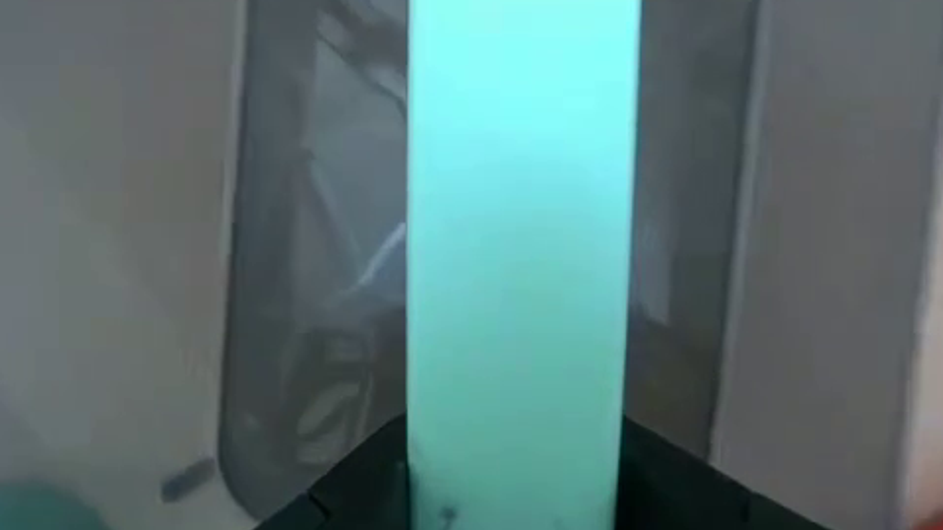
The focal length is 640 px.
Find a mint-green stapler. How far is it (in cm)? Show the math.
Pixel: (518, 266)
Endpoints: (407, 299), (626, 305)
Size in pixels = √((626 − 407)² + (305 − 299)²) = 219 px
Actual size ≈ 2.7 cm
Distance from the camera = focal length × actual size / size in pixels = 640 × 2.7 / 219 = 7.9 cm
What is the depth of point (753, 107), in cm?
15.1
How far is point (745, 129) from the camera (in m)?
0.151
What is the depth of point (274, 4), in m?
0.157
